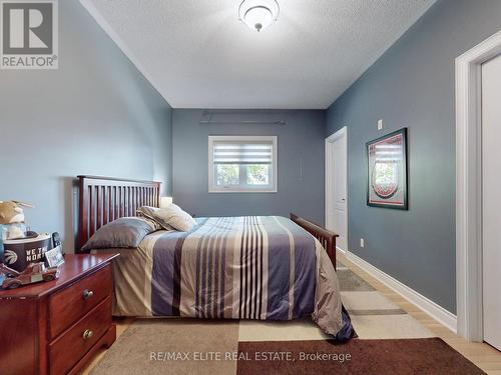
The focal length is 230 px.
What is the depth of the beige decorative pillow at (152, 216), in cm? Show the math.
Endpoints: (137, 209), (174, 229)
Real size: about 42.3 cm
Apparent size = sqrt((174 - 137)^2 + (229 - 209)^2) = 42 px
Depth = focal length * real size / apparent size = 230 * 42.3 / 42 = 231.6 cm
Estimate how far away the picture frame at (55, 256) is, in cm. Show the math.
Endpoints: (53, 248), (57, 267)
Real size: about 10.5 cm
Apparent size = sqrt((57 - 53)^2 + (267 - 248)^2) = 19 px
Depth = focal length * real size / apparent size = 230 * 10.5 / 19 = 127.1 cm
